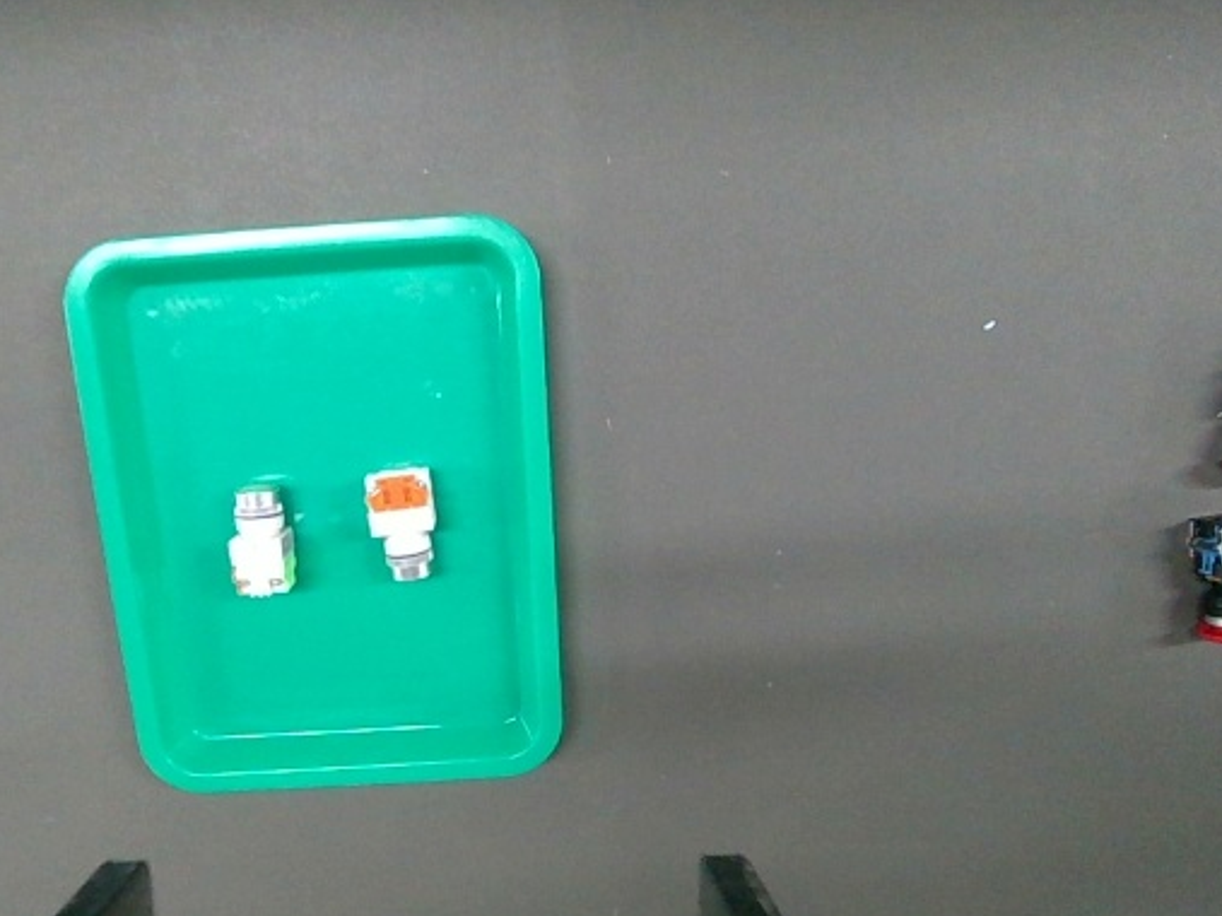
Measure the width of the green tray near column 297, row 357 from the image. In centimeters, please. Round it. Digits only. 27
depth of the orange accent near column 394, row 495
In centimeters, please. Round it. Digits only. 54
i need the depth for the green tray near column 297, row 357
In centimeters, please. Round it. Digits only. 55
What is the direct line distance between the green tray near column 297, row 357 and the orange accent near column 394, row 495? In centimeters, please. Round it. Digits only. 10
